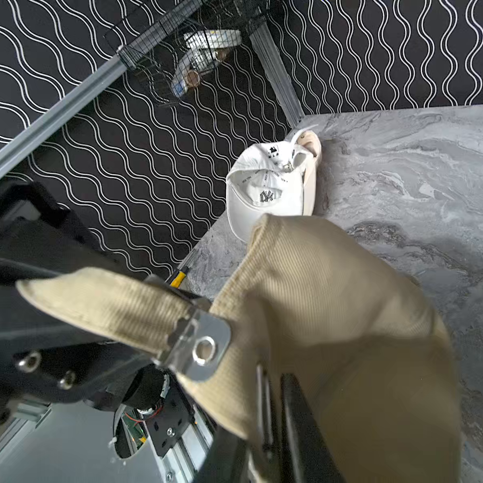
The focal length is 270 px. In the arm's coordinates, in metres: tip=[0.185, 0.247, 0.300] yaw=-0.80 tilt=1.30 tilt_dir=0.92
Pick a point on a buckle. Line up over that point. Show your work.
Buckle: at (202, 347)
Where the gripper would land: (271, 390)
Offset right in the image ≈ -0.009 m
Offset up in the image ≈ 0.004 m
Image right, in the arm's axes = (cos(yaw), sin(yaw)) = (cos(-0.80), sin(-0.80)) = (0.697, -0.717)
Image up, in the arm's axes = (-sin(yaw), cos(yaw)) = (0.717, 0.697)
Move = offset right × image right + offset up × image up = -0.009 × (0.697, -0.717) + 0.004 × (0.717, 0.697) = (-0.003, 0.009) m
Goal = tip + move = (0.185, 0.247) + (-0.003, 0.009) = (0.182, 0.256) m
Distance to move = √((-0.003)² + 0.009²) = 0.009 m
Already lined up (within 0.02 m)? 0.009 < 0.02, so yes
